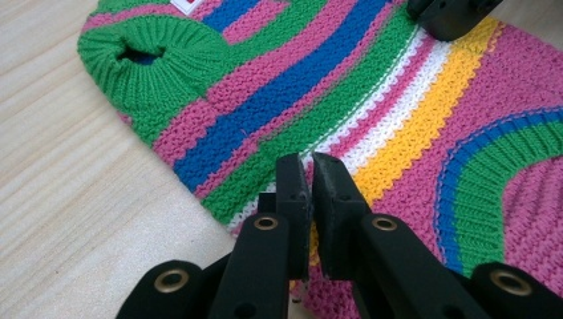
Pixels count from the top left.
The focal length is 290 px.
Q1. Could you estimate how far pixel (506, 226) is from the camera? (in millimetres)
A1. 108 millimetres

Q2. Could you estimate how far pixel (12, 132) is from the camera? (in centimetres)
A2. 13.1 centimetres

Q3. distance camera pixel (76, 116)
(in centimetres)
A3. 13.4 centimetres

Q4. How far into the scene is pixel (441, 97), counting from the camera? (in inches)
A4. 5.1 inches

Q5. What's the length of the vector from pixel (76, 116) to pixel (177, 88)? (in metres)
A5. 0.054 metres

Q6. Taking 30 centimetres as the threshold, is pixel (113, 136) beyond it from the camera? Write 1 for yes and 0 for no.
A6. 0

